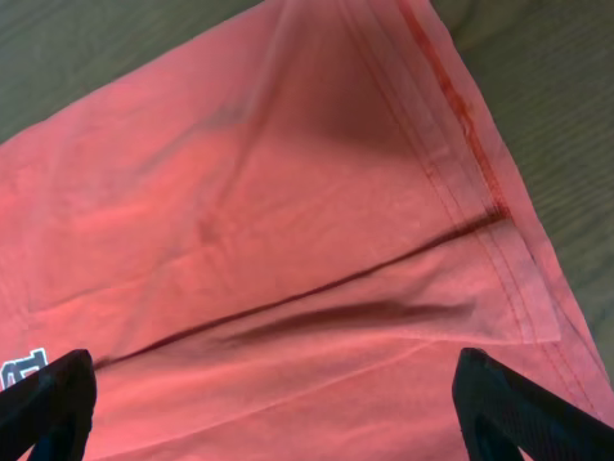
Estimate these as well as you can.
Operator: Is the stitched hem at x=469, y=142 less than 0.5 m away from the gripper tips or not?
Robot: Yes.
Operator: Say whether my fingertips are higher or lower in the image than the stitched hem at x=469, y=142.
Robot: Lower.
